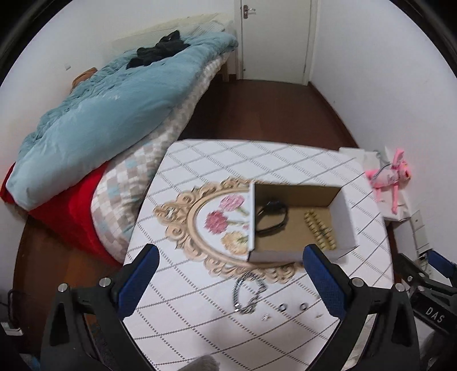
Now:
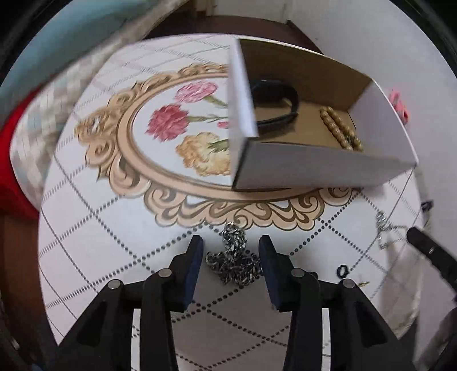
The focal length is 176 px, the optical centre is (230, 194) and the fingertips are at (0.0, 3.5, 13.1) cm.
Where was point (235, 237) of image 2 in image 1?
[246, 284]
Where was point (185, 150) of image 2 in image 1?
[225, 241]
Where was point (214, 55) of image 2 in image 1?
[243, 168]
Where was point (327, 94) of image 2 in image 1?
[310, 201]
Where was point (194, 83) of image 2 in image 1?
[231, 195]
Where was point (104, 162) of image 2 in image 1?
[179, 239]
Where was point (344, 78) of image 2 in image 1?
[321, 191]
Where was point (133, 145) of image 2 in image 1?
[197, 233]
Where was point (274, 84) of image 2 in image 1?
[274, 204]
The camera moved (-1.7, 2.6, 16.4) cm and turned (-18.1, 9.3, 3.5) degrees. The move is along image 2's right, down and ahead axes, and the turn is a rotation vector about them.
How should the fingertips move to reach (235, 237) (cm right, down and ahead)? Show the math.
In image 1: (246, 284)
Lens distortion: too large to triangulate
Depth by eye ≈ 13.1 cm
Right of the camera = (x - centre x) * depth / focal length = (235 - 230) * 13.1 / 176 = 0.4 cm
Down from the camera = (y - centre y) * depth / focal length = (237 - 194) * 13.1 / 176 = 3.2 cm
From the fingertips = (right, down, depth) - fingertips = (0.4, 3.2, 13.1) - (0.0, 3.5, 13.1) = (0.4, -0.3, 0.0) cm
Between the fingers? yes
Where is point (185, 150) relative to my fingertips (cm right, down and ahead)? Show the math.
In image 1: (225, 241)
Lens distortion: too large to triangulate
Depth by eye ≈ 14.9 cm
Right of the camera ≈ -4.0 cm
Down from the camera ≈ -3.8 cm
From the fingertips = (right, down, depth) - fingertips = (-4.0, -3.8, 14.9) - (0.0, 3.5, 13.1) = (-4.0, -7.3, 1.8) cm
Between the fingers? no
